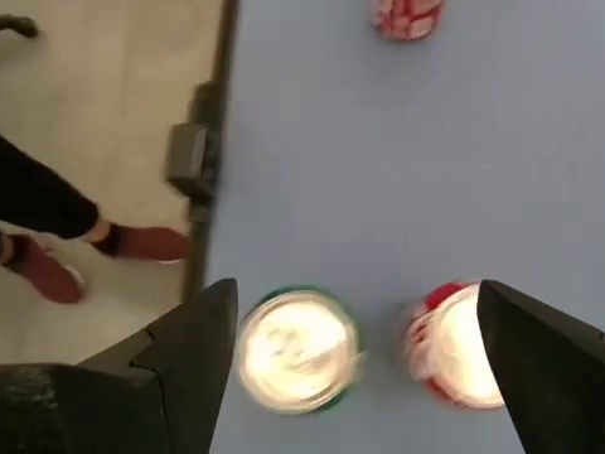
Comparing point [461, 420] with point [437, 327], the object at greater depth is point [461, 420].
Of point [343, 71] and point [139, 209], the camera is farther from point [139, 209].
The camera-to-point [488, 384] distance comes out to 17.6 centimeters.
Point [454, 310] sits 18.7 centimeters from the camera.
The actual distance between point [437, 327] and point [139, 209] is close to 103.4 centimeters.
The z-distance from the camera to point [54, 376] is 4.2 centimeters.
